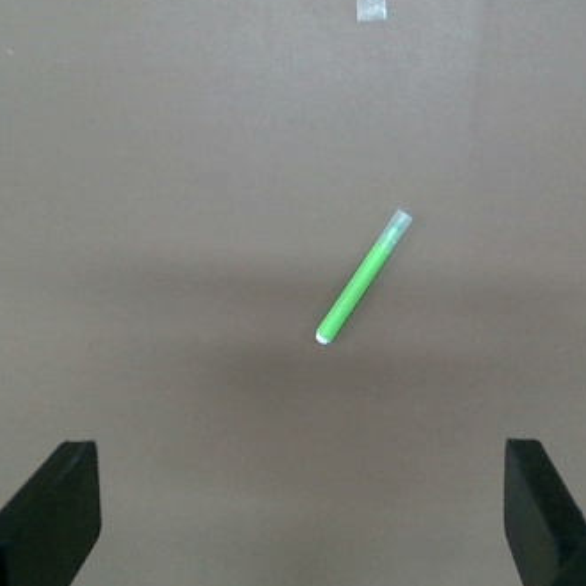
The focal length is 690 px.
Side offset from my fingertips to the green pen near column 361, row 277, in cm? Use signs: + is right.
2.2
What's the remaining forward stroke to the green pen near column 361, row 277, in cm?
40.9
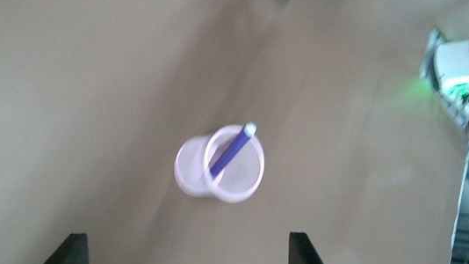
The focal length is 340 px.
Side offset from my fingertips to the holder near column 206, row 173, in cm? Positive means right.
0.5
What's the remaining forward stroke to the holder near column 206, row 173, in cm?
24.5
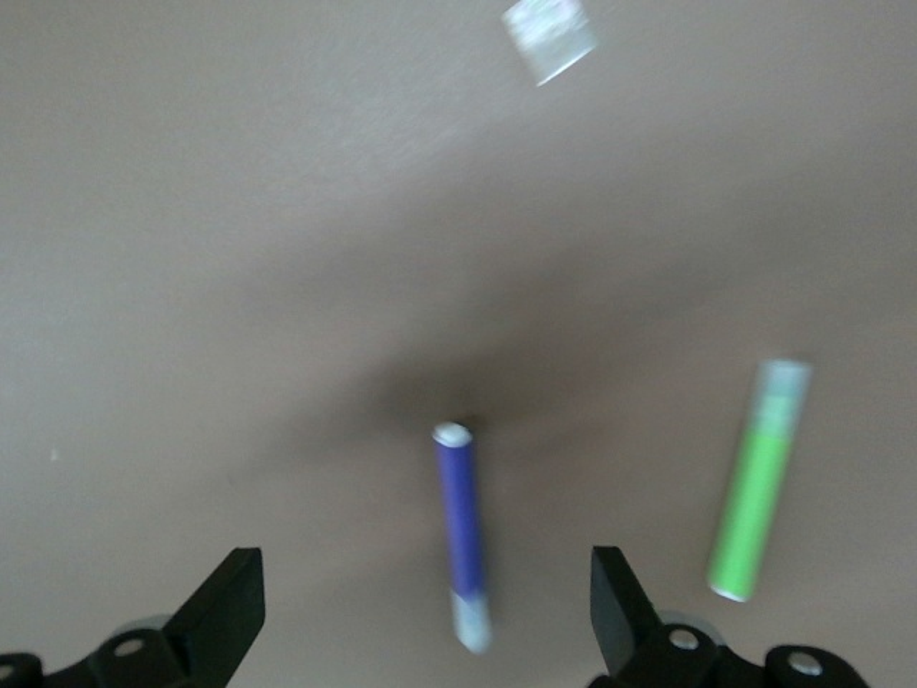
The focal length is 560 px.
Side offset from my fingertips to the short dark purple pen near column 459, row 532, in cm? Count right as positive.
0.8
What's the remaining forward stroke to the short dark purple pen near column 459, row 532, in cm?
11.6
